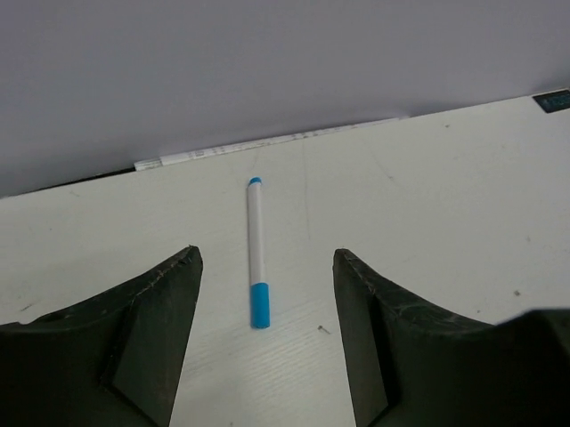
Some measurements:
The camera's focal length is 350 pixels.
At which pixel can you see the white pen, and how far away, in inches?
258,240, 11.0 inches
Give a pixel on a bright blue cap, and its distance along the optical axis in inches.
260,304, 9.9 inches
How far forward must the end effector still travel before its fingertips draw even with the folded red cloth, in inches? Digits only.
not visible
